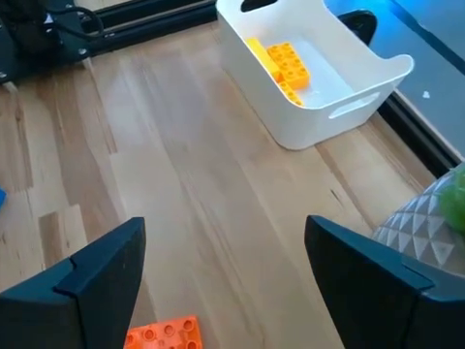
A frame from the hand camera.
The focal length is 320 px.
<question>Which way — left or right — should the gripper slide to line up with the red-orange block at pixel (176, 333)?
1) right
2) left</question>
<answer>2)</answer>
<question>Which horizontal direction in the frame leads the small yellow block at pixel (282, 52) to the red-orange block at pixel (176, 333)?
1) left
2) right</question>
<answer>1)</answer>
<question>Relative to the camera, is the red-orange block at pixel (176, 333) closer or farther than the small yellow block at pixel (282, 52)?
1) farther
2) closer</question>
<answer>2)</answer>
<question>In the picture, does the path from the small yellow block at pixel (282, 52) to the red-orange block at pixel (176, 333) go down or up?
1) up
2) down</question>
<answer>2)</answer>
